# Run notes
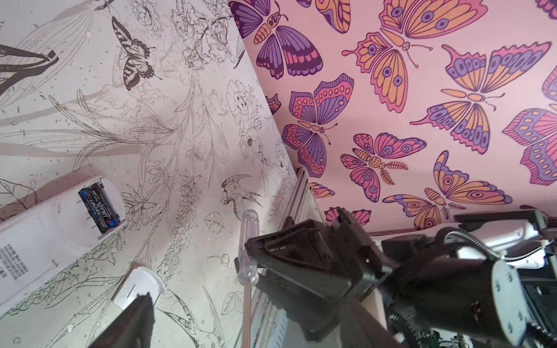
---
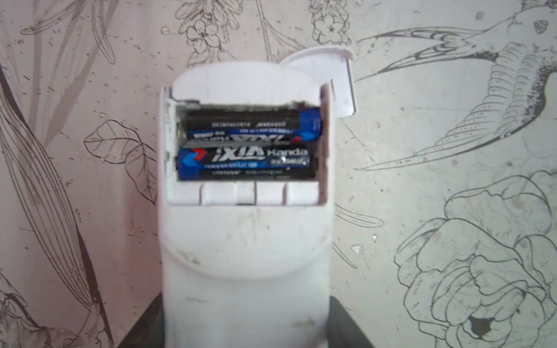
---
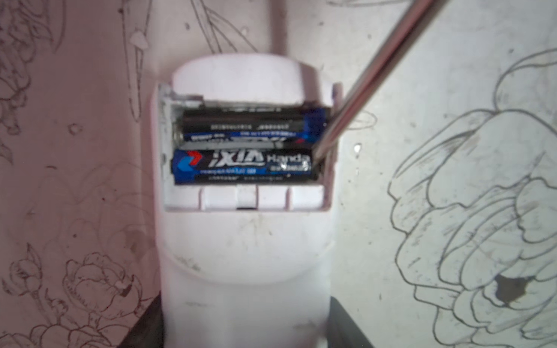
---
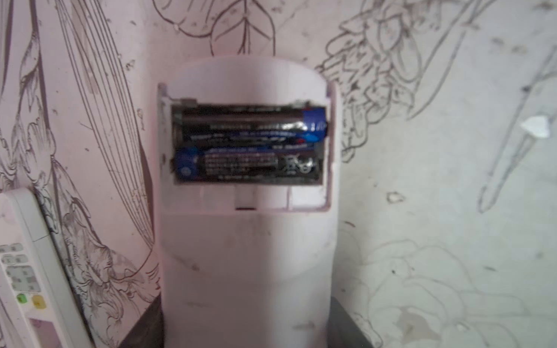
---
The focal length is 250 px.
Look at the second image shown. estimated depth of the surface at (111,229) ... 17.0 centimetres
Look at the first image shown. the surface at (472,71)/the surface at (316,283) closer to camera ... the surface at (316,283)
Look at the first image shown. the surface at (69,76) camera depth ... 23.6 centimetres
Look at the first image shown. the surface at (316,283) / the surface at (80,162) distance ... 24.8 centimetres
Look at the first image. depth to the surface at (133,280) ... 26.1 centimetres
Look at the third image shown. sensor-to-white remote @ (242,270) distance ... 7.6 centimetres
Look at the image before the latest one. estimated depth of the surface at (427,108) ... 9.5 centimetres
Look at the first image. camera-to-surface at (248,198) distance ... 50.1 centimetres
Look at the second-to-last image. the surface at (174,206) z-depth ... 7.2 centimetres
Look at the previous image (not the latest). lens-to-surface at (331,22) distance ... 8.3 centimetres
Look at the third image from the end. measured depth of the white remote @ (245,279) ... 7.8 centimetres
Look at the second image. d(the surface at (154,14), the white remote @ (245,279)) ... 17.4 centimetres
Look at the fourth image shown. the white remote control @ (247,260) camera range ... 7.6 centimetres
